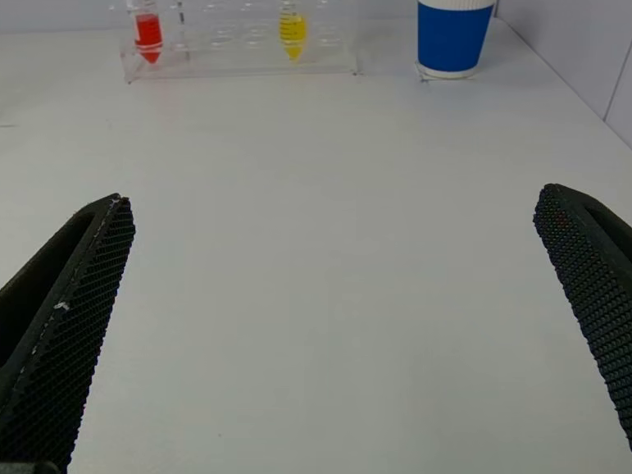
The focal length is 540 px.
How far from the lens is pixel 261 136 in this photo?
0.44m

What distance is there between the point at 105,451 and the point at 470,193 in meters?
0.28

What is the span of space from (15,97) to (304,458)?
0.47 metres

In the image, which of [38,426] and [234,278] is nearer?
[38,426]

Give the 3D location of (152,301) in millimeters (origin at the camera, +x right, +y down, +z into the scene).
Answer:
(-93, 36, 297)

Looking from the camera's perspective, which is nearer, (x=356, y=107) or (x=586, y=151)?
(x=586, y=151)

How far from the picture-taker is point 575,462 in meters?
0.23

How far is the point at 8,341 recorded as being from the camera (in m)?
0.09

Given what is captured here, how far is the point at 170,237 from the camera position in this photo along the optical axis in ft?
1.12

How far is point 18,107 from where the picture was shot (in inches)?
19.37

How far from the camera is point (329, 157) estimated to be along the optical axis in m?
0.42

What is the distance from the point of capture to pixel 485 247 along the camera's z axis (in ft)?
1.09

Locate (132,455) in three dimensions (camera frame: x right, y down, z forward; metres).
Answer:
(-0.079, 0.094, 0.227)

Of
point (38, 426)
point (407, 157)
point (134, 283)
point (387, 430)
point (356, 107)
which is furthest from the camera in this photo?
point (356, 107)

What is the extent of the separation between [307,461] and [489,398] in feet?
0.29

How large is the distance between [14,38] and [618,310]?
0.75 meters

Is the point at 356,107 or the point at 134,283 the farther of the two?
the point at 356,107

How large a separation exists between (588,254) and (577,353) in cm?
18.8

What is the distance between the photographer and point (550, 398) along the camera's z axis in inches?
9.82

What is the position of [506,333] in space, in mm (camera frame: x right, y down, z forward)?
(98, 49, 279)

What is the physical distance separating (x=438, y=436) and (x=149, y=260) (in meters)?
0.19

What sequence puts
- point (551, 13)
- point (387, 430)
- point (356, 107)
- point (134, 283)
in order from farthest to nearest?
point (551, 13), point (356, 107), point (134, 283), point (387, 430)

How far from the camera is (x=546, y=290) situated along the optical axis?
303mm
